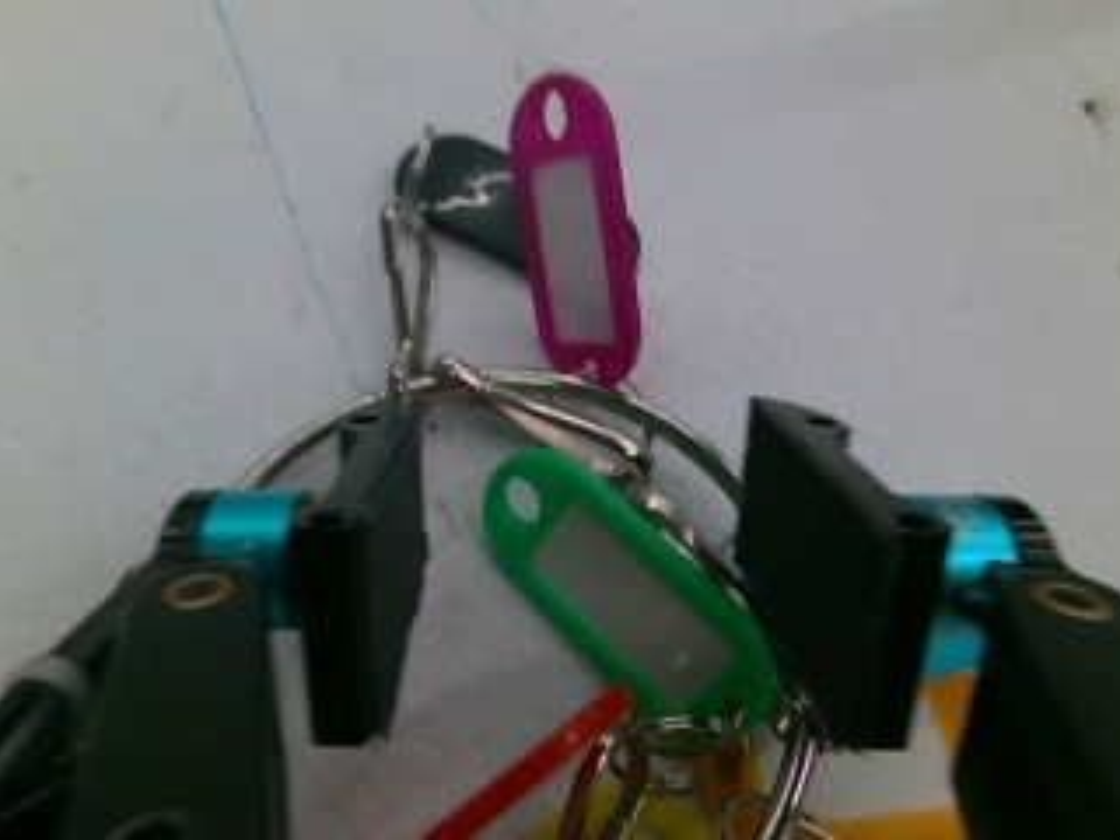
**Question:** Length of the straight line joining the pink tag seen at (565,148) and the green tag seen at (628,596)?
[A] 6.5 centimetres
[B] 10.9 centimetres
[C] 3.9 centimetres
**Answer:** A

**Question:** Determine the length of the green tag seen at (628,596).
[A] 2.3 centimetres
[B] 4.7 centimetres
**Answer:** B

